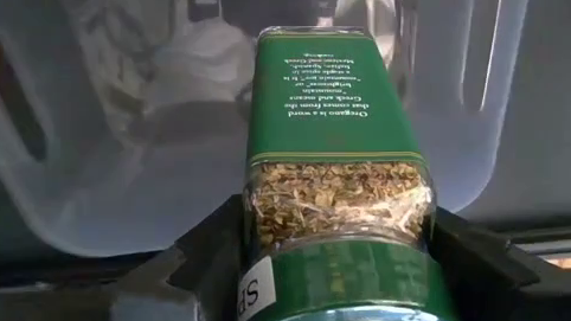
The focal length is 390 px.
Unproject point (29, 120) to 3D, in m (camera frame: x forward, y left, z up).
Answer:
(0.220, 0.146, 0.023)

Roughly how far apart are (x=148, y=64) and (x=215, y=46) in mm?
37

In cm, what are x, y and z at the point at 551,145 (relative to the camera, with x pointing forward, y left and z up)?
(24.9, -17.6, 1.0)

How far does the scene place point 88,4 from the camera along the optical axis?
0.623 ft

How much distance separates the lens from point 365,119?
0.093 m

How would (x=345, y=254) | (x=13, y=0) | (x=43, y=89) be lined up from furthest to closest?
(x=43, y=89) > (x=13, y=0) > (x=345, y=254)

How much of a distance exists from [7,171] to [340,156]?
0.782 feet

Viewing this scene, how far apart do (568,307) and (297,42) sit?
99 millimetres

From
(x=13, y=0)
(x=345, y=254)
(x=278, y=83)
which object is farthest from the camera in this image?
(x=13, y=0)

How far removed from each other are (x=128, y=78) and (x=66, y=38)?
1.38 inches

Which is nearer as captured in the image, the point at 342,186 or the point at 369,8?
the point at 342,186

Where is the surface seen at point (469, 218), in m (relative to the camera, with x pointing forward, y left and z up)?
(0.278, -0.135, -0.042)

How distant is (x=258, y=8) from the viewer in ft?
0.641

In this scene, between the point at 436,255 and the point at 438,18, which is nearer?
the point at 436,255

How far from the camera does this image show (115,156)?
0.236 m

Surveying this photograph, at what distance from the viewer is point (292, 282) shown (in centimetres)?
6.6

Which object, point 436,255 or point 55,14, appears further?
point 55,14

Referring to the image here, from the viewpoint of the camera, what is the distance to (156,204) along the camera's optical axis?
0.256 m

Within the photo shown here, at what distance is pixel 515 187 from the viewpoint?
266 mm

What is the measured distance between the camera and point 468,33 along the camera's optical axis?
20.8 cm

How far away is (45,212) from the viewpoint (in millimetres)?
255

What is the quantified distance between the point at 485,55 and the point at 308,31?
0.136 meters

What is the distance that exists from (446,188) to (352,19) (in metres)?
0.135
